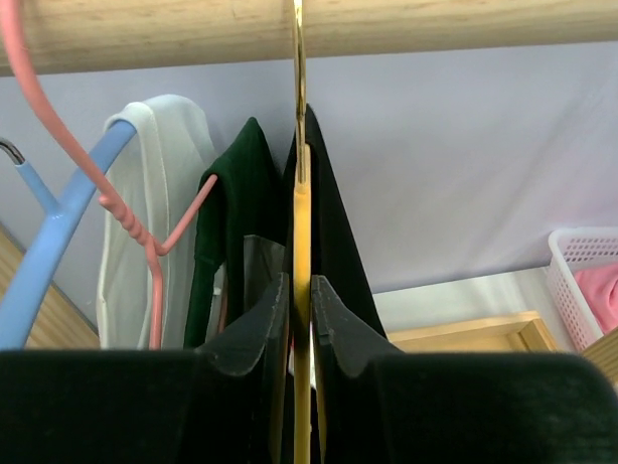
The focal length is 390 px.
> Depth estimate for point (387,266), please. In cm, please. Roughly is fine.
64
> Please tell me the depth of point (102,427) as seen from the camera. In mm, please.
30
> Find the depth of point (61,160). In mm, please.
393
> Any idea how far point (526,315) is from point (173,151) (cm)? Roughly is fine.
60
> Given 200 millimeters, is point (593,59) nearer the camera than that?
No.
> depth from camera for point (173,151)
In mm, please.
221
